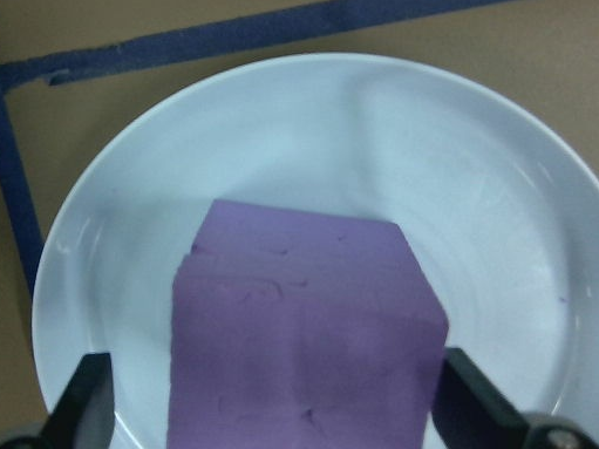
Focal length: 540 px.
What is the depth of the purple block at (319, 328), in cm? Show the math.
Real size ≈ 6.2 cm
Opposite edges: (171, 323), (445, 334)
Apparent size = √((445 − 171)² + (334 − 323)²) = 274 px
Distance = focal length × real size / apparent size = 540 × 6.2 / 274 = 12.2 cm
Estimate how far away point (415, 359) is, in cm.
12.2
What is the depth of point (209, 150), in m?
0.172
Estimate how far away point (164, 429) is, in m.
0.197
